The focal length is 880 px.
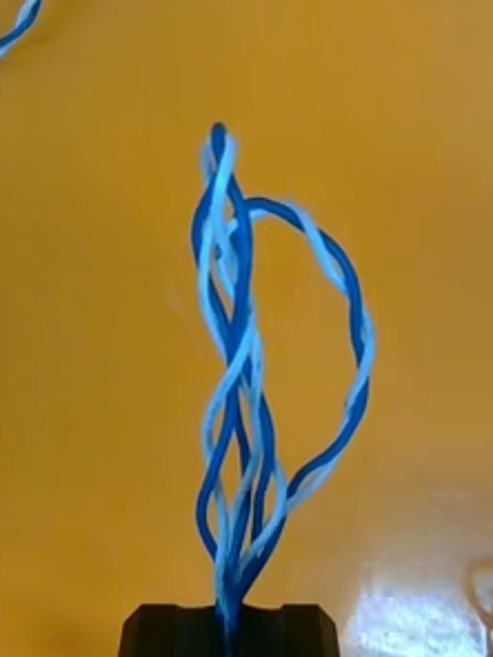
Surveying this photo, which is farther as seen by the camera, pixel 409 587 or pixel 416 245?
pixel 409 587

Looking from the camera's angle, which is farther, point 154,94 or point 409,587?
point 409,587

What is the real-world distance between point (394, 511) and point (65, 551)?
6.5 centimetres

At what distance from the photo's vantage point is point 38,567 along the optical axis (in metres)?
0.182

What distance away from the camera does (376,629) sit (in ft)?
0.606

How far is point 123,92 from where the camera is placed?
13.7 centimetres

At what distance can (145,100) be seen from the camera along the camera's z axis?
0.138 m

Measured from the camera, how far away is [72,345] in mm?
159

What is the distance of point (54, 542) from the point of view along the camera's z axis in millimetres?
179

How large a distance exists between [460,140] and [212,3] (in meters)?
0.045

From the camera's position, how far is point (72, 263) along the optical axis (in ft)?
0.497

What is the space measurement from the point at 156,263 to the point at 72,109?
0.030 m

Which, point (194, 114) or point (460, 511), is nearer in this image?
point (194, 114)

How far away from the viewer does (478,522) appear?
0.172 metres

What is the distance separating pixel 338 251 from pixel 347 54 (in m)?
0.033

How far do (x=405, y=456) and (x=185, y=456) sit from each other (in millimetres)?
41

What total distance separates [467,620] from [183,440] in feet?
0.225

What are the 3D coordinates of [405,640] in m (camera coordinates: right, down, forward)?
(0.032, 0.062, 0.186)

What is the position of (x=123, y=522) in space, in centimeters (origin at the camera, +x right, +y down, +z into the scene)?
(-2.4, 3.7, 17.6)

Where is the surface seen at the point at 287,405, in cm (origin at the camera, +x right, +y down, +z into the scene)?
(0.7, 1.3, 16.2)

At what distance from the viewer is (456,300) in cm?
15.1
